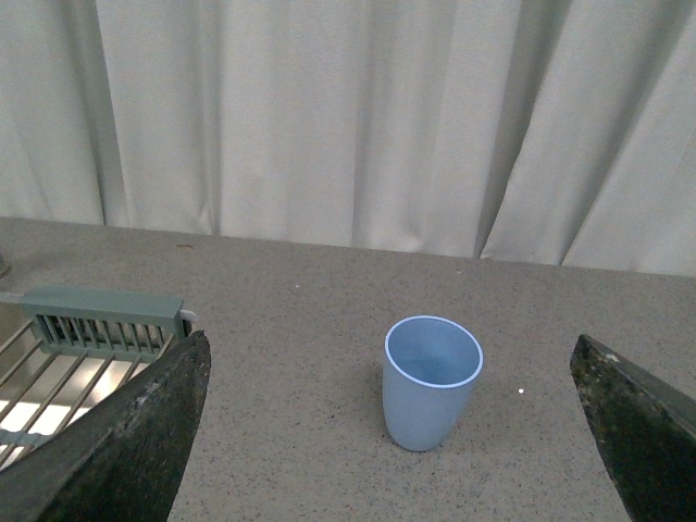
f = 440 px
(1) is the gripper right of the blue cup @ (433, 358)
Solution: No
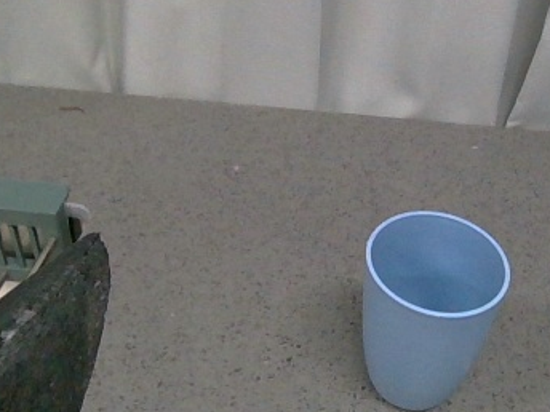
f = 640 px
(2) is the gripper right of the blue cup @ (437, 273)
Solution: No
